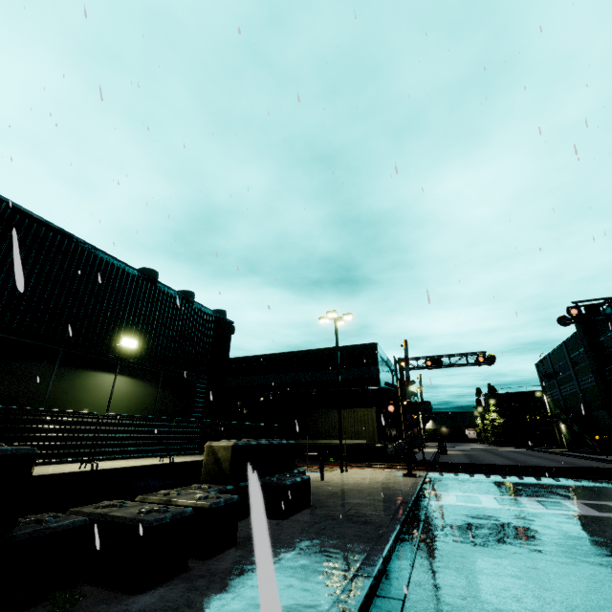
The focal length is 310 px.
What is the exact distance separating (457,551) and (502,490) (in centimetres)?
1000

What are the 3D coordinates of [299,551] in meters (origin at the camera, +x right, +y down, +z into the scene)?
(-0.12, 4.60, 5.73)

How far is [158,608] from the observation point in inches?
150

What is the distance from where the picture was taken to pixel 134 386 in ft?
28.7

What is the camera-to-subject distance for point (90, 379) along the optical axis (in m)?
7.66

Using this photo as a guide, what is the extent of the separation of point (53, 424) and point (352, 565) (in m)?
6.72

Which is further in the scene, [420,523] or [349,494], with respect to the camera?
[349,494]

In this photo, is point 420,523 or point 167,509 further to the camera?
point 420,523

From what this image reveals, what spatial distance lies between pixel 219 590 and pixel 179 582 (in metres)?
0.69

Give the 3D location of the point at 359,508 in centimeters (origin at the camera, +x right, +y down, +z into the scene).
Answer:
(159, 607, 918)

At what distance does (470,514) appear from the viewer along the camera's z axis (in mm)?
9555

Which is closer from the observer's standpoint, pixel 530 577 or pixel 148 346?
pixel 530 577

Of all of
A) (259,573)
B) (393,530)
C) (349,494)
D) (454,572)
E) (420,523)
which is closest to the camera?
(259,573)

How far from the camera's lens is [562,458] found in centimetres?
3466

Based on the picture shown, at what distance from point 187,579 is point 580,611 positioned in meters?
5.63

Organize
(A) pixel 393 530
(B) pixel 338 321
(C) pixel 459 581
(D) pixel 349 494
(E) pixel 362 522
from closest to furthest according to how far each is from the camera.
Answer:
(C) pixel 459 581 < (A) pixel 393 530 < (E) pixel 362 522 < (D) pixel 349 494 < (B) pixel 338 321

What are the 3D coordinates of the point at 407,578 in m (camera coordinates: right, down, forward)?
(1.70, 4.55, 5.12)

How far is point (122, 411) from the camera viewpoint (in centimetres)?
832

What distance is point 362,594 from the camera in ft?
13.5

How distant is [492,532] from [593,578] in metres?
2.77

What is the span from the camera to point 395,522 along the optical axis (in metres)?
7.57

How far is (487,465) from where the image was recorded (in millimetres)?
22797

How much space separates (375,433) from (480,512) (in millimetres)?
14785
